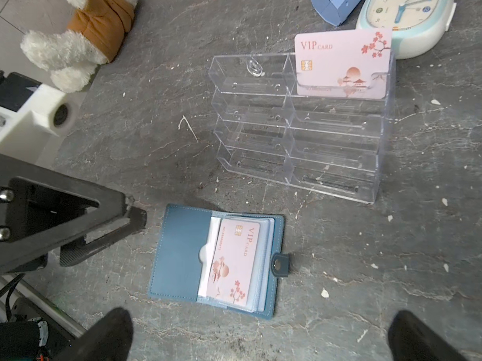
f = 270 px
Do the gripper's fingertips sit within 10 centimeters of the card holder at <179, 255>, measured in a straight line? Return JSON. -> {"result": false}
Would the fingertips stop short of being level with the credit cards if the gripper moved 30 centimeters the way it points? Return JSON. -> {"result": false}
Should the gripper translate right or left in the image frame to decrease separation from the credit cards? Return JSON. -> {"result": "left"}
